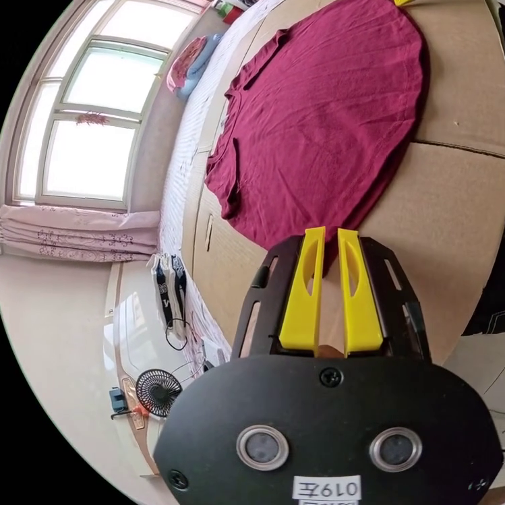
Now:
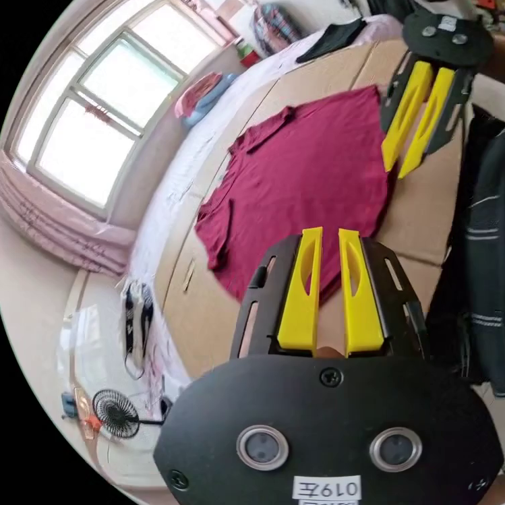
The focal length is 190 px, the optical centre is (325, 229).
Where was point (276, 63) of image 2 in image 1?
[260, 7]
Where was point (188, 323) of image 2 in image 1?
[215, 284]
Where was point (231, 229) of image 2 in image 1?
[240, 168]
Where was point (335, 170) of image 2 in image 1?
[349, 66]
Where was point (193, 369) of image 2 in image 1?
[225, 329]
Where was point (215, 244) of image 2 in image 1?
[226, 190]
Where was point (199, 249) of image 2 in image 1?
[213, 202]
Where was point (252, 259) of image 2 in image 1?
[265, 191]
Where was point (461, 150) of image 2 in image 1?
[497, 32]
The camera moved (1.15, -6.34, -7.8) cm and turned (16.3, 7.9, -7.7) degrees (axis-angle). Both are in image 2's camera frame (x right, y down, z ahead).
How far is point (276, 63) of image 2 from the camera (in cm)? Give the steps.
In image 1: (260, 7)
Lens distortion: too large to triangulate
Depth ≈ 127.4 cm
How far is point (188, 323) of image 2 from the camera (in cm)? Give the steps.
In image 1: (215, 284)
Lens distortion: too large to triangulate
Depth ≈ 52.6 cm
